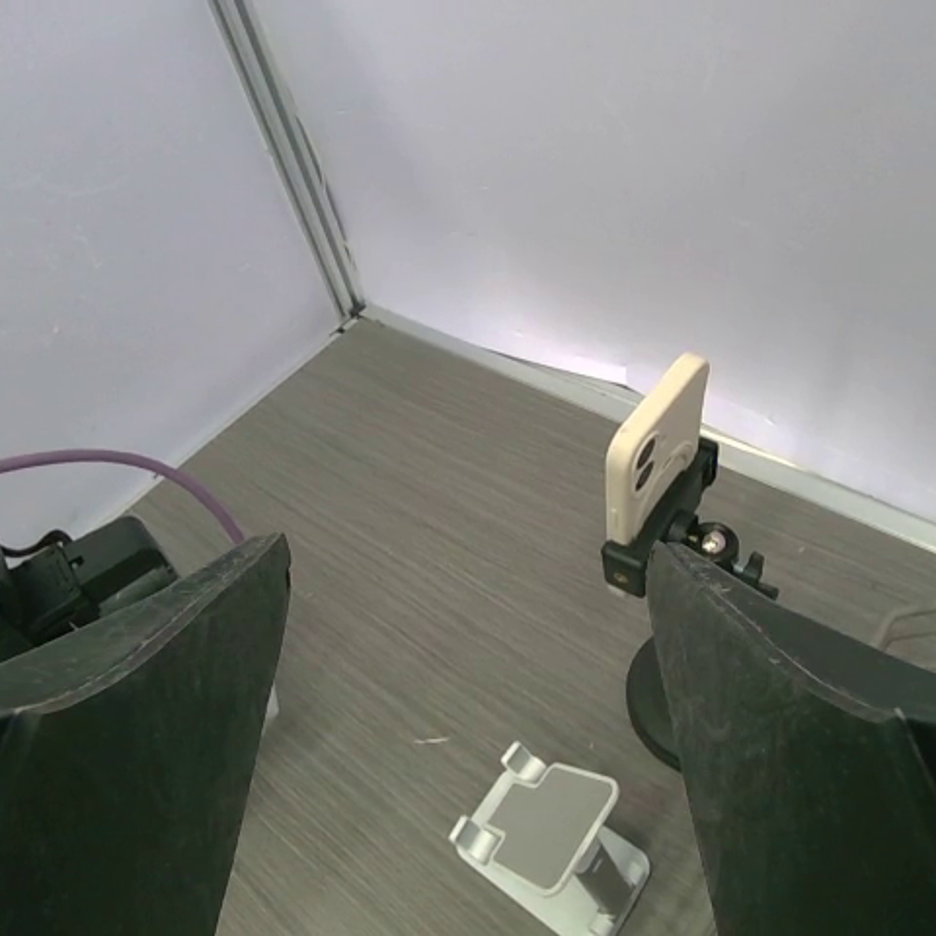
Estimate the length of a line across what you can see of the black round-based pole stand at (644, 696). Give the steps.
True size ≈ 7.3 cm
Edge pixels: (635, 653), (659, 760)
Size in pixels = √((659 - 635)² + (760 - 653)²) = 110 px
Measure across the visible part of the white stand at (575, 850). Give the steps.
True size ≈ 10.2 cm
Edge pixels: (490, 792), (638, 893)
Size in pixels = √((638 - 490)² + (893 - 792)²) = 179 px
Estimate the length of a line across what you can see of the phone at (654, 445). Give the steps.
True size ≈ 8.1 cm
Edge pixels: (606, 510), (709, 372)
Size in pixels = √((709 - 606)² + (510 - 372)²) = 172 px
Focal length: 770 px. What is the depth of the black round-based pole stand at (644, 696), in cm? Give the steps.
Distance from the camera = focal length × true size / size in pixels = 770 × 7.3 / 110 = 51.1 cm
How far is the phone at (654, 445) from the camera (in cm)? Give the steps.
Distance from the camera = focal length × true size / size in pixels = 770 × 8.1 / 172 = 36.3 cm
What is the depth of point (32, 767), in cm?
6.5
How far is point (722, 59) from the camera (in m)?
0.473
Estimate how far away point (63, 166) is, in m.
0.669
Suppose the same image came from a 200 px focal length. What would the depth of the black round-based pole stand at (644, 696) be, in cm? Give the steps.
Distance from the camera = focal length × true size / size in pixels = 200 × 7.3 / 110 = 13.3 cm
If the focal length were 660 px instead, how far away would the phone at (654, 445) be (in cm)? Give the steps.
Distance from the camera = focal length × true size / size in pixels = 660 × 8.1 / 172 = 31.1 cm
